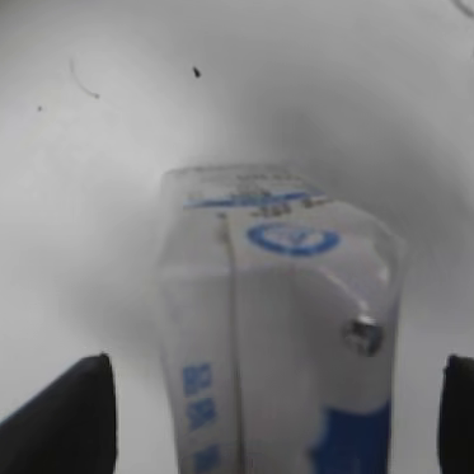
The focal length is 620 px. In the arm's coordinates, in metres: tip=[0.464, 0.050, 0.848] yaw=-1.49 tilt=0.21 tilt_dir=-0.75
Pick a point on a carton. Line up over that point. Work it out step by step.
Carton: at (285, 332)
Spot straight below the gripper: (279, 406)
Error right in the image ≈ -0.005 m
Error up in the image ≈ 0.026 m
Image right, in the arm's axes = (cos(yaw), sin(yaw)) = (cos(-1.49), sin(-1.49)) = (0.081, -0.997)
Image up, in the arm's axes = (-sin(yaw), cos(yaw)) = (0.997, 0.081)
Move = error right × image right + error up × image up = -0.005 × (0.081, -0.997) + 0.026 × (0.997, 0.081) = (0.026, 0.007) m
Target = tip + move = (0.464, 0.050) + (0.026, 0.007) = (0.490, 0.057) m
Distance to move = √(0.026² + 0.007²) = 0.027 m
Lined up before moving (within 0.02 m)? 0.027 ≥ 0.02, so no
